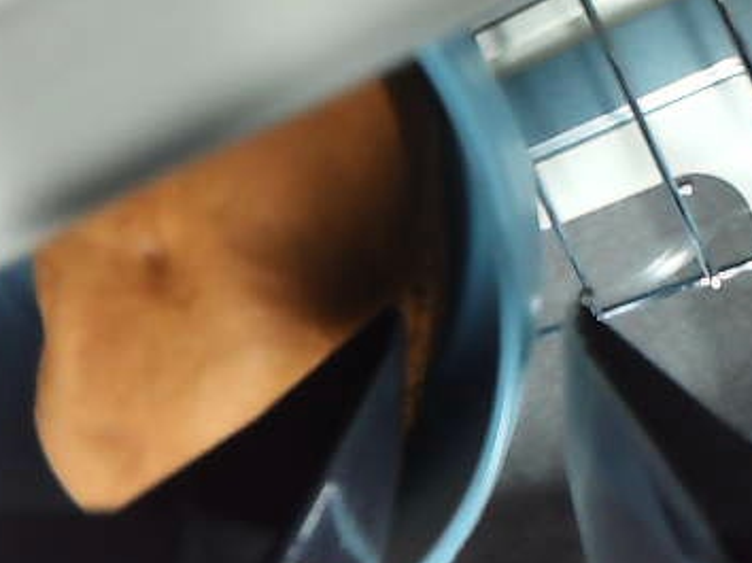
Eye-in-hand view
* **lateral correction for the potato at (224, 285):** Left
